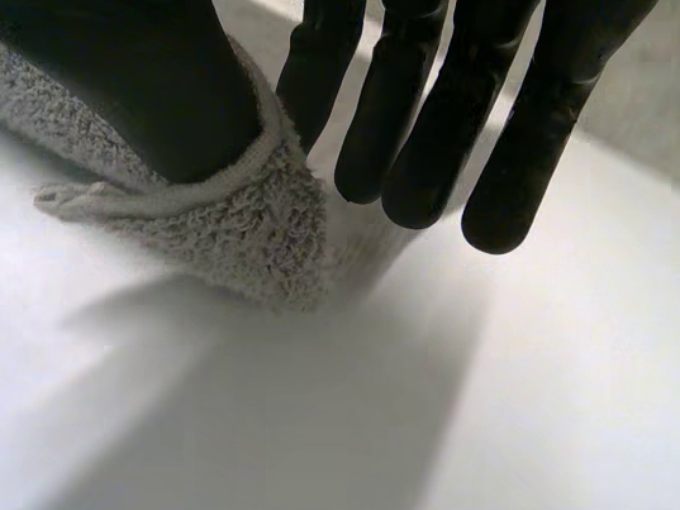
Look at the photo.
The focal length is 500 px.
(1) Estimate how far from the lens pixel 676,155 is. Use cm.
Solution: Looks like 56.7 cm.
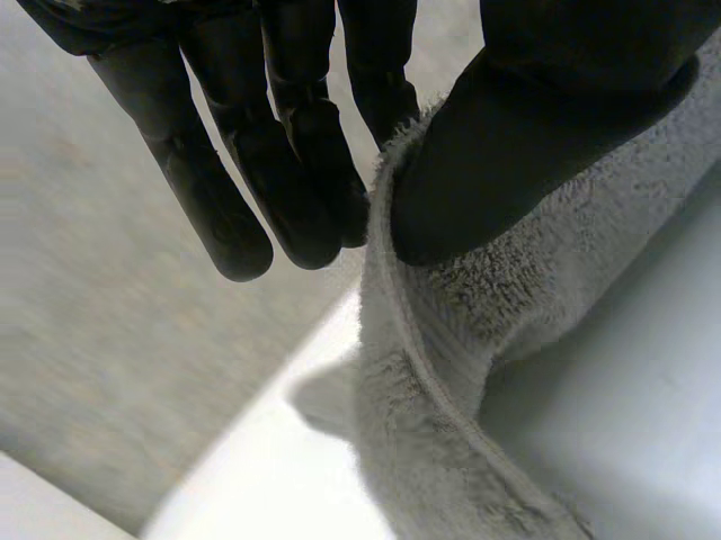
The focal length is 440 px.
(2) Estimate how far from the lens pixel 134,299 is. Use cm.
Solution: Looks like 58.7 cm.
